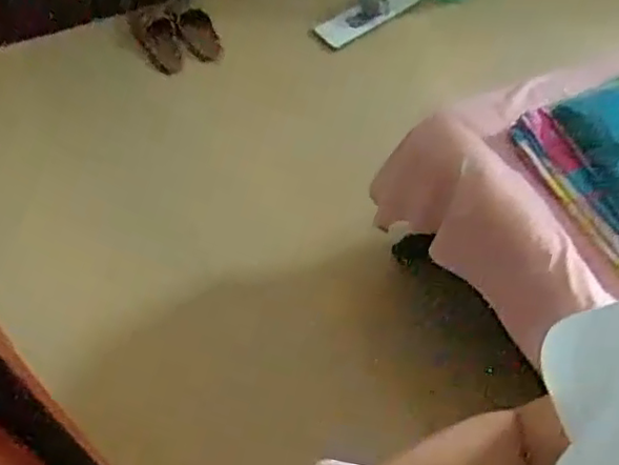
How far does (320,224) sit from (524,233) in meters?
0.498

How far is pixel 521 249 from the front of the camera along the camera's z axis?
1.026 meters

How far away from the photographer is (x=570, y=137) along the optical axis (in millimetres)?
1115

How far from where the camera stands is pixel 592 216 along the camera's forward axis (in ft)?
3.443

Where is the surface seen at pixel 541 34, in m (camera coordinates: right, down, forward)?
(0.408, -0.345, 1.208)

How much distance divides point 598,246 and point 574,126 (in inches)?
8.48

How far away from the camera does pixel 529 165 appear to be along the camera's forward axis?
3.647 feet

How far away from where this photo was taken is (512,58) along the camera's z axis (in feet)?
4.208

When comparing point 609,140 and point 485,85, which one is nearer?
point 609,140

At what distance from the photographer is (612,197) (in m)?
1.058

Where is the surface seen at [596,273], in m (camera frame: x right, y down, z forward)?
(0.439, 0.064, 1.022)

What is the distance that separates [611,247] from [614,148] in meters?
0.169

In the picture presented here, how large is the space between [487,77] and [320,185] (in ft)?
1.270

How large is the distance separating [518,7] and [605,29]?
258 mm

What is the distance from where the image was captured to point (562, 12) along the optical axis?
114.0 centimetres

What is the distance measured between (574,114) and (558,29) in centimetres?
17.2

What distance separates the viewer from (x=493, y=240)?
3.366ft

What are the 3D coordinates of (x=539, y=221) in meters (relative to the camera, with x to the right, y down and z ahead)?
(0.359, -0.015, 1.045)

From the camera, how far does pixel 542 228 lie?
1037mm
